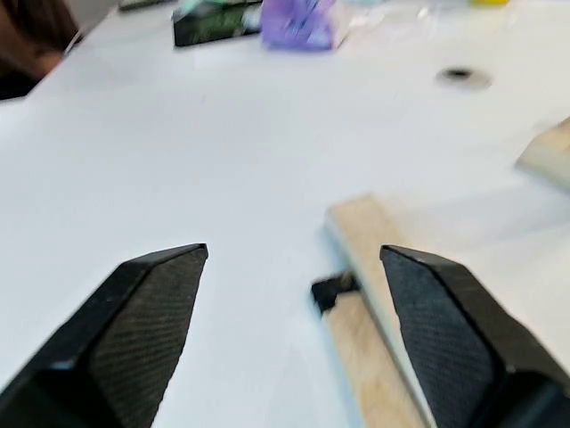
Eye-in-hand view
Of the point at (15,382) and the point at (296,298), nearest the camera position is the point at (15,382).
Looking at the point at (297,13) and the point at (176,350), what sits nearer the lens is the point at (176,350).
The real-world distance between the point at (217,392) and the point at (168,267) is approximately 0.092 m.
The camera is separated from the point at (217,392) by 0.134 m.
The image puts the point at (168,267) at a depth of 0.073 m.
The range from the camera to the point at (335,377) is 0.133 m.
